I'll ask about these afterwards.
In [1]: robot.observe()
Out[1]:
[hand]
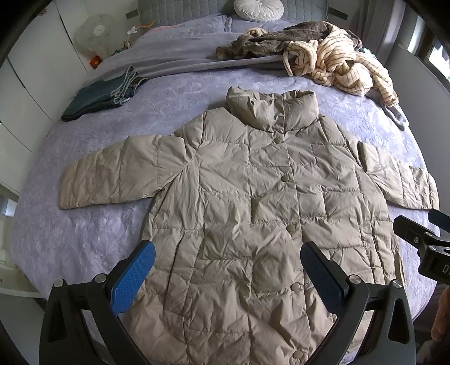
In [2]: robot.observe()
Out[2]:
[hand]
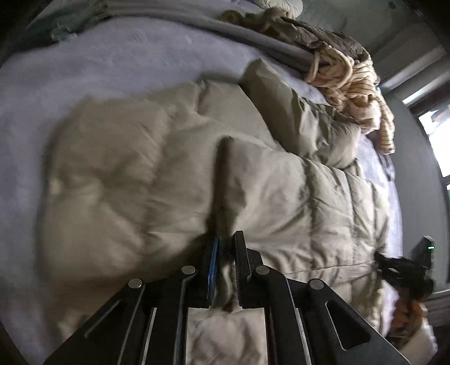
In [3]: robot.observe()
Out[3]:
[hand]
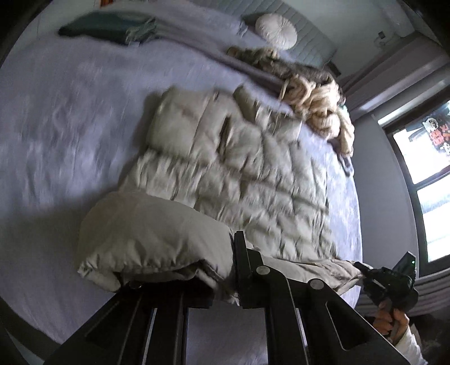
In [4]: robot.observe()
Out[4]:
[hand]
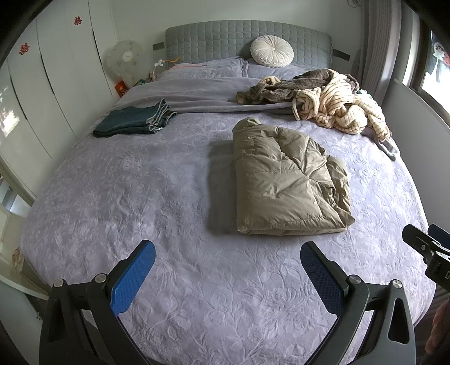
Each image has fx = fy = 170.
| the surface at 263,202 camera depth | 35.6 centimeters |
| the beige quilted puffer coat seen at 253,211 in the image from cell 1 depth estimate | 31.0 centimeters |
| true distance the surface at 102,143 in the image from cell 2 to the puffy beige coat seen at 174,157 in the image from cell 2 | 5.7 centimeters |
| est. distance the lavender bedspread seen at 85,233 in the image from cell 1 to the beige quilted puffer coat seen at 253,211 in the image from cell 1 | 40.3 centimeters |
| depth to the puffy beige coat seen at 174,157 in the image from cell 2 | 11.9 centimeters |
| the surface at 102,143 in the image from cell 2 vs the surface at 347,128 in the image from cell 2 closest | The surface at 102,143 in the image from cell 2 |
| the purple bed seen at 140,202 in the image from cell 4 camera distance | 46.8 centimeters |
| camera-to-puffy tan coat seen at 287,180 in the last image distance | 37.2 centimeters |
